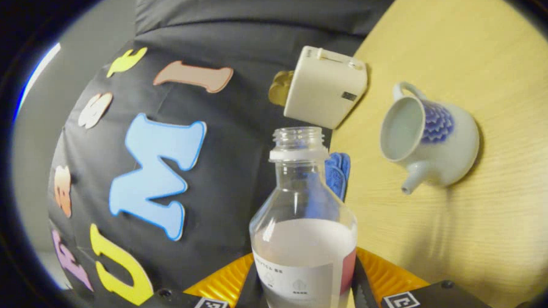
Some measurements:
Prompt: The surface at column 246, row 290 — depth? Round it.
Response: Roughly 0.08 m.

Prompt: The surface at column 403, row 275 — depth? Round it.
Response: Roughly 0.07 m.

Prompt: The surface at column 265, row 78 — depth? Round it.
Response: Roughly 0.58 m.

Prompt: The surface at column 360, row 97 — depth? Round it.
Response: Roughly 0.36 m.

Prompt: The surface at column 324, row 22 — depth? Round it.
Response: Roughly 0.44 m.

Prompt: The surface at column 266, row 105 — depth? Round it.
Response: Roughly 0.54 m.

